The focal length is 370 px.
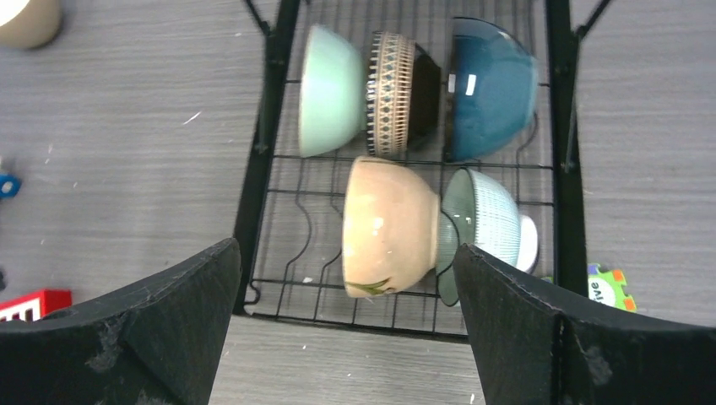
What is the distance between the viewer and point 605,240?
1.119 feet

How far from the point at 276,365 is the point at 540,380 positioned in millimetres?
311

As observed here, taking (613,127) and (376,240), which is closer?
(376,240)

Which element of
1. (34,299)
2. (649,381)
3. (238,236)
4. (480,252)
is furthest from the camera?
(34,299)

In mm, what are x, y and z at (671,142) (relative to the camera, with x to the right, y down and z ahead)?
(315, -64, 357)

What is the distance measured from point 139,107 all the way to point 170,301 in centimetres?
44.2

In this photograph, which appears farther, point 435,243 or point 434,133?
point 434,133

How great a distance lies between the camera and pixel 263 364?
1.147ft

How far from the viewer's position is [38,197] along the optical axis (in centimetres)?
43.1

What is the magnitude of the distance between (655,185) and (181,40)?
0.56 m

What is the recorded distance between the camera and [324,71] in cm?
28.8

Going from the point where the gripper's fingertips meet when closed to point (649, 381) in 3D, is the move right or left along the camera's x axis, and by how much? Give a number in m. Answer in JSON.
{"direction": "right", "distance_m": 0.048}

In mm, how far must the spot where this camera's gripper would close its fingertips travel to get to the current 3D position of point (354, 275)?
112

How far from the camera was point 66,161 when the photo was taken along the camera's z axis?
44.0 cm

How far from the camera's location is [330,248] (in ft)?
1.22

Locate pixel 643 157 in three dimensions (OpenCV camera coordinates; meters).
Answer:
(0.287, -0.049, 0.357)

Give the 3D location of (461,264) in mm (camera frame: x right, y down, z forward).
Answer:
(41, 22, 140)

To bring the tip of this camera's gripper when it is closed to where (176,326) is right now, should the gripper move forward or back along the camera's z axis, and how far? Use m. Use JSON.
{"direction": "back", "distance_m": 0.054}

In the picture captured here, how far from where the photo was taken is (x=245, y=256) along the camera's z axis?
0.33 meters

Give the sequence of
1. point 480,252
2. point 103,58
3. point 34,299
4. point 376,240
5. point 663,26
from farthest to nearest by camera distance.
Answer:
point 103,58 → point 663,26 → point 34,299 → point 376,240 → point 480,252

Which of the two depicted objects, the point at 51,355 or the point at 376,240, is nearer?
the point at 51,355

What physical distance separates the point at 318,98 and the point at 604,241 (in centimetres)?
29.4

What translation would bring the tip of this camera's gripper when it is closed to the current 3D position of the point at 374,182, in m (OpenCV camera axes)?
(0.018, -0.035, 0.110)

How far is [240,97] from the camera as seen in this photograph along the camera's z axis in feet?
1.42

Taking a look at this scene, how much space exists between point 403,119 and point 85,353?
0.870 ft

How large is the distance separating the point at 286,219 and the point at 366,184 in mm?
153

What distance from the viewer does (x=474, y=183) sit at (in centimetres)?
26.0
